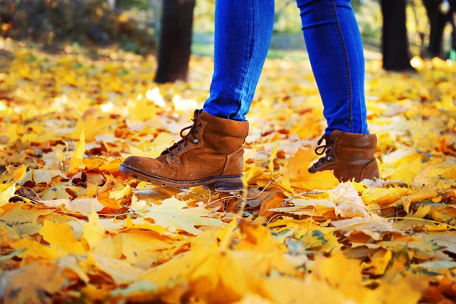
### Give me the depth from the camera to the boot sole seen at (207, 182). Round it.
1.5 m

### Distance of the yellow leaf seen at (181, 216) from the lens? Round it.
1.2 m

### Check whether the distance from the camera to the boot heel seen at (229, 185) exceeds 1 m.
yes

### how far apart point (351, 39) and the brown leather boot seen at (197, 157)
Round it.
0.5 m

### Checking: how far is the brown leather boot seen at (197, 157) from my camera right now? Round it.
1.5 m

